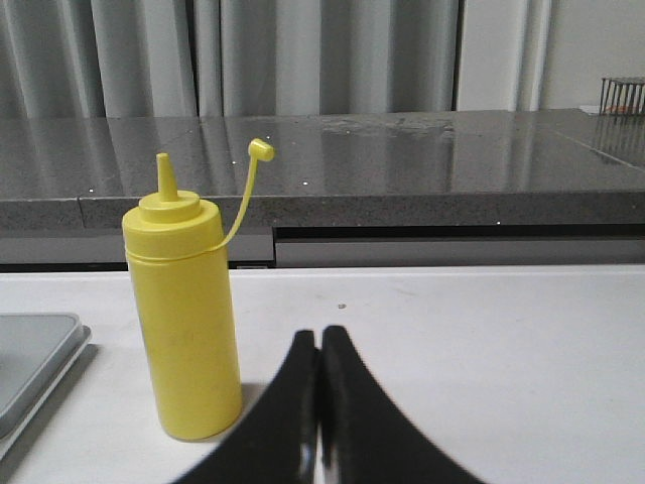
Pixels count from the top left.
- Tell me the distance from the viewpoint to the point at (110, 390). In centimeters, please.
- Around 41.2cm
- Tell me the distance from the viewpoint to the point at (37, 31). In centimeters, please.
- Around 114.2cm
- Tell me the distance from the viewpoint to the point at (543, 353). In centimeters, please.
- Around 44.0cm
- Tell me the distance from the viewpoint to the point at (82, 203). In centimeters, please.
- Around 58.4cm
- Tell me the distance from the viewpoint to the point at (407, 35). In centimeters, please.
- Around 110.9cm
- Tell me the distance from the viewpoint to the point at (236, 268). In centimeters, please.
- Around 62.9cm
